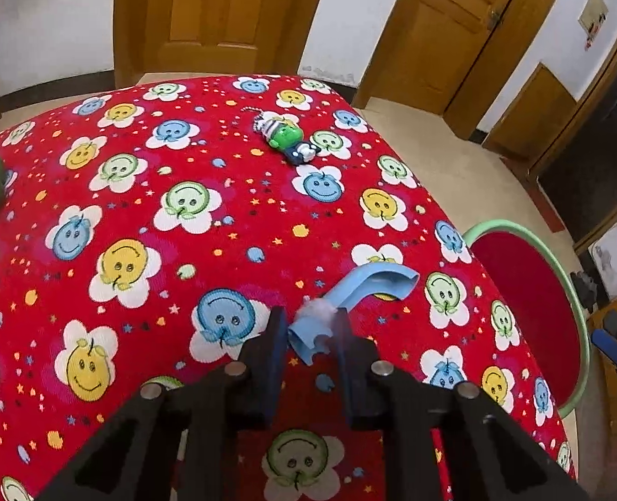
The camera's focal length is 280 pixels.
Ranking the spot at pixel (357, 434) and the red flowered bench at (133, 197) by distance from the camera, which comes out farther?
red flowered bench at (133, 197)
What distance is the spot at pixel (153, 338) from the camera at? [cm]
10.6
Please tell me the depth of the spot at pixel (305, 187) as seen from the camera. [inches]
7.1
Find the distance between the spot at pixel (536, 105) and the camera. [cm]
138.6
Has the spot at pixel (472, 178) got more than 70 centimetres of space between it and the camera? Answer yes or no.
yes
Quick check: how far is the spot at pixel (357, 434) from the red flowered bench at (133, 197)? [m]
0.171
